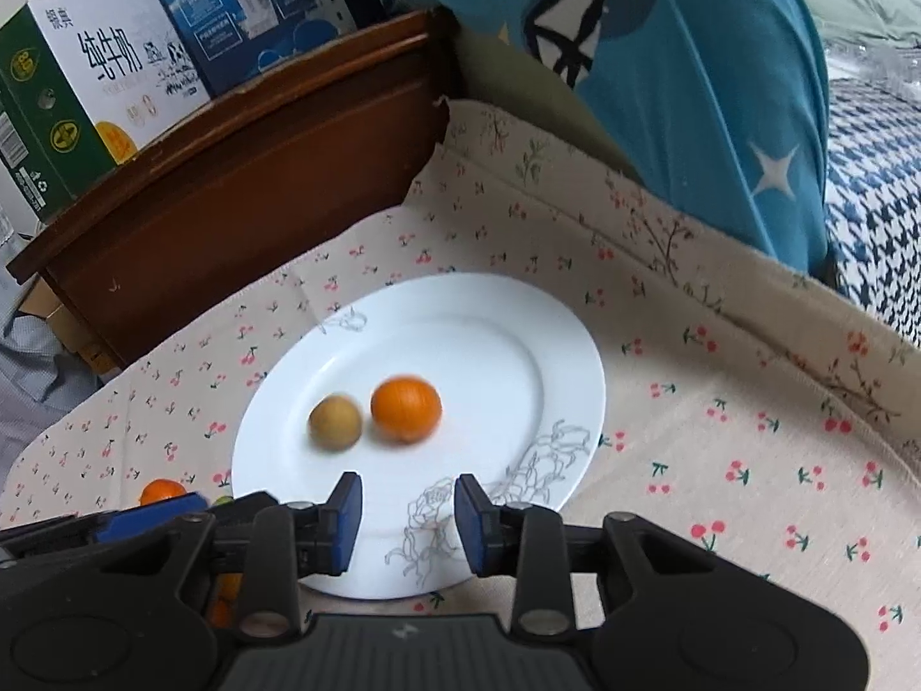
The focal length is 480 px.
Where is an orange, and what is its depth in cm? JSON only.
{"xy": [404, 402], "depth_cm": 22.9}
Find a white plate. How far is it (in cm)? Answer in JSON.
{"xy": [511, 362], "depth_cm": 25.0}
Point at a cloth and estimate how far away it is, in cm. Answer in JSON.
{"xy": [748, 455], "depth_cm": 16.3}
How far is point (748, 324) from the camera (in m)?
0.169
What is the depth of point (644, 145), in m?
0.170
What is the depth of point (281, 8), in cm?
44.5
